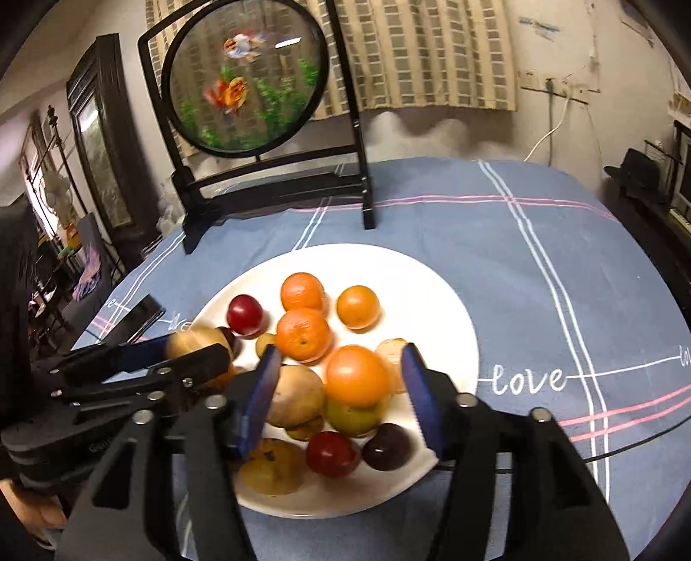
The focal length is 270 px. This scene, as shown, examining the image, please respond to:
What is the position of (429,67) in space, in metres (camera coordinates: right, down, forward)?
(0.284, -0.718, 0.652)

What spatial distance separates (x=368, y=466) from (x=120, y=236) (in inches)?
75.06

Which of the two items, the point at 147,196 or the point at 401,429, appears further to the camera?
the point at 147,196

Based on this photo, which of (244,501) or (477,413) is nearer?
(477,413)

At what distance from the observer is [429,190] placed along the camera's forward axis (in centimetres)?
40.4

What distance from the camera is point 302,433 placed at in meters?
0.151

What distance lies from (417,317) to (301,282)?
0.342 ft

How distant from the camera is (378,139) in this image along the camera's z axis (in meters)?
0.919

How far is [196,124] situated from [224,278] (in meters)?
0.284

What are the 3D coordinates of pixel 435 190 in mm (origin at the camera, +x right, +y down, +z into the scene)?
(146, -145, 397)

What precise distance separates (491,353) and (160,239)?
4.907 ft

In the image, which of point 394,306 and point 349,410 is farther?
point 394,306

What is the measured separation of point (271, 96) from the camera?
1.061 ft

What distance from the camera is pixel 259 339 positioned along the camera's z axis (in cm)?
21.7

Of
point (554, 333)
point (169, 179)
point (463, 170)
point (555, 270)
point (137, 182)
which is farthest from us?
point (169, 179)

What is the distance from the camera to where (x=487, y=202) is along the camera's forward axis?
340mm

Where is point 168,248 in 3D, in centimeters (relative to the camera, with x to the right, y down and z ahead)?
(-35.5, -6.5, 45.0)

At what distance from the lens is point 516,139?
0.760 metres

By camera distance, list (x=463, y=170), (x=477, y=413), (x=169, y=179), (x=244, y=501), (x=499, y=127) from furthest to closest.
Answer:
(x=169, y=179), (x=499, y=127), (x=463, y=170), (x=244, y=501), (x=477, y=413)

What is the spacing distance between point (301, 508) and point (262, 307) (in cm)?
18.0

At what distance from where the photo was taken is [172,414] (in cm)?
7.7

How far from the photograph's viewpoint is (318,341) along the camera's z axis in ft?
0.651

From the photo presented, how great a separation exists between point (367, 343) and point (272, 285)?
0.125 meters
